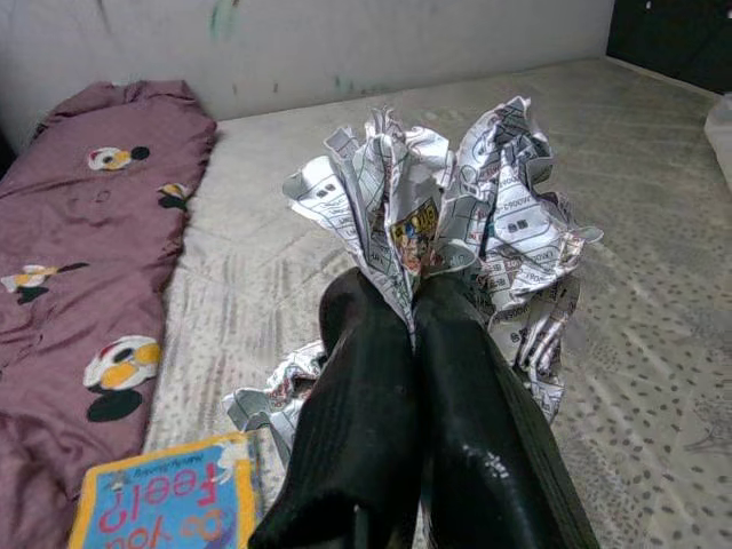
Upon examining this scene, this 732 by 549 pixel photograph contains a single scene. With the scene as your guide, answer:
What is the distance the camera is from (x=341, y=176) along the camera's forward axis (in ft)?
0.320

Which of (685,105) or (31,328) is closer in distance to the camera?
(31,328)

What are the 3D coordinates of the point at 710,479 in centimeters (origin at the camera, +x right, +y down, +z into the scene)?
(29.3, 17.6, 39.7)

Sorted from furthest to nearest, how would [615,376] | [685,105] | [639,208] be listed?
[685,105] → [639,208] → [615,376]

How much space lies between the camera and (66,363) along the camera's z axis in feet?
1.921

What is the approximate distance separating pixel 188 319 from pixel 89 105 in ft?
2.887

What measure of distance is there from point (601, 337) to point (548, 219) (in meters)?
0.495

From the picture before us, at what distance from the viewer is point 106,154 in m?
1.103

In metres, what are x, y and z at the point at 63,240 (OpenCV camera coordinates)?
(-0.547, -0.056, 0.840)

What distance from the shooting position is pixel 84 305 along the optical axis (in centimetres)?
66.6

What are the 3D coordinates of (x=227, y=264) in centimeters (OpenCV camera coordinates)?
(-22.5, -1.1, 75.5)

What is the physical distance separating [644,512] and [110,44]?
145.8cm

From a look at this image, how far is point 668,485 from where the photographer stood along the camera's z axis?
398 mm

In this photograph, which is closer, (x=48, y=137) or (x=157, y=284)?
(x=157, y=284)

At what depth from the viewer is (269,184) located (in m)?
0.967

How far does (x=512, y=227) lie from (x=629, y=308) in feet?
1.797

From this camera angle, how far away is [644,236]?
0.685 m

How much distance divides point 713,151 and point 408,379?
41.20 inches

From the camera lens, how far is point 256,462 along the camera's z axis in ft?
1.531

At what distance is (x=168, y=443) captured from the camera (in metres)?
0.498

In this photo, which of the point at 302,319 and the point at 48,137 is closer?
the point at 302,319

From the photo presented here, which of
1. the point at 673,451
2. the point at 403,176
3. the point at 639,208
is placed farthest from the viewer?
the point at 639,208
